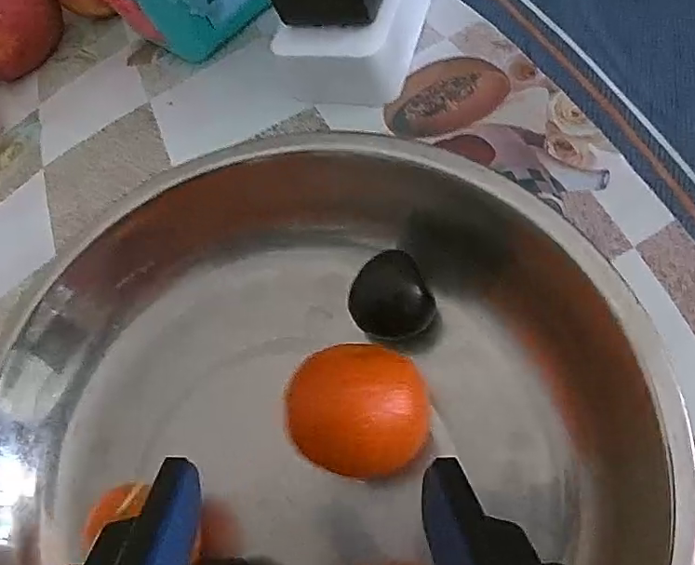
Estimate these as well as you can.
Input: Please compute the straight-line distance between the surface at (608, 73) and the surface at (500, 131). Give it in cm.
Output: Looks like 5.5 centimetres.
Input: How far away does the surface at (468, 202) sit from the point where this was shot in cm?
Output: 16.3 centimetres from the camera.
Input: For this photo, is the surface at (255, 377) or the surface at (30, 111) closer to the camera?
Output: The surface at (255, 377) is in front.
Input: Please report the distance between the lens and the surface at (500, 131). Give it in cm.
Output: The depth is 20.3 centimetres.
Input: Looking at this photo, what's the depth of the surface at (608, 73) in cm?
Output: That's 20.2 centimetres.
